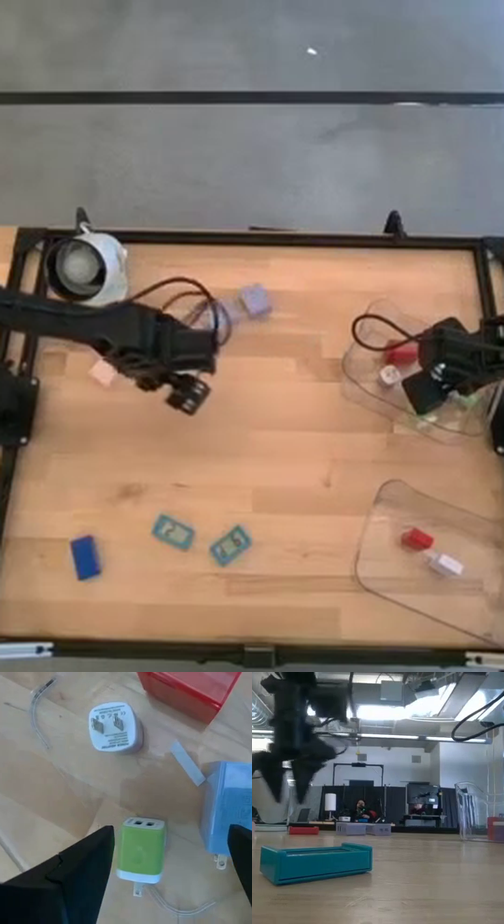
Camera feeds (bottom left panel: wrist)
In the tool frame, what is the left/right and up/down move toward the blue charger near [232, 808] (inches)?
Right: 1.4 inches and up: 0.1 inches.
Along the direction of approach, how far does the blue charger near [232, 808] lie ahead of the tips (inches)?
1.0 inches.
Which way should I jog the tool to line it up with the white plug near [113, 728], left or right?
Left.
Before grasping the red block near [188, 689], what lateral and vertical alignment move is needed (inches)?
Right: 0.4 inches and up: 2.7 inches.
